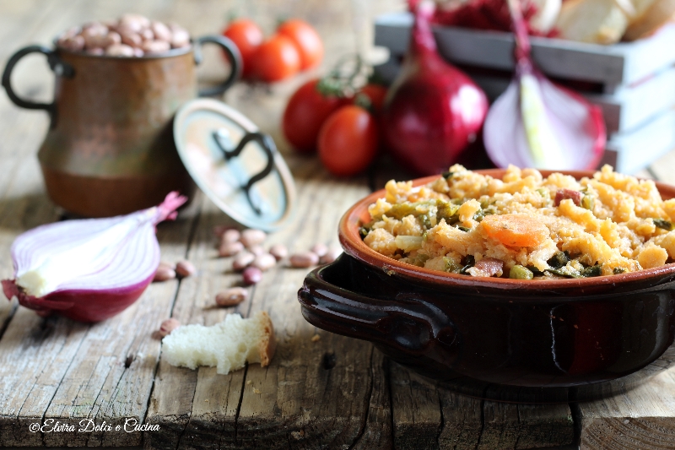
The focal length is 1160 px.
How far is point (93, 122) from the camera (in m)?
0.708
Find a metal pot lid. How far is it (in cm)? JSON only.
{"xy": [234, 163], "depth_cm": 74.0}
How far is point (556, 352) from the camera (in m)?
0.489
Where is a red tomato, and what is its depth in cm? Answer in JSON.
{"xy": [308, 116], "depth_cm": 86.7}
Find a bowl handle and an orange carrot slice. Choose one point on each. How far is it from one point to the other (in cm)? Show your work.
Bowl handle: at (375, 315), depth ≈ 50.0 cm
Orange carrot slice: at (515, 230), depth ≈ 49.5 cm
Offset in the image plane ≈ 7.0 cm
Depth offset = 50.0 - 49.5 = 0.5 cm
Total distance = sqrt(offset in the image plane^2 + depth offset^2) = sqrt(7.0^2 + 0.5^2) = 7.0 cm
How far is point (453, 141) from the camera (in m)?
0.789
